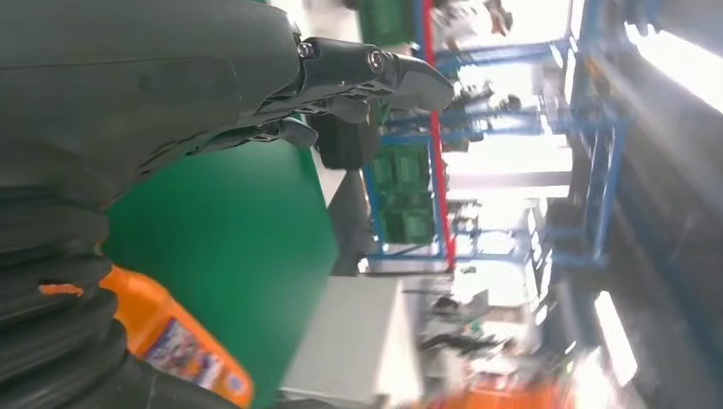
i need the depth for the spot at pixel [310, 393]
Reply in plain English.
I'd say 1.34 meters.
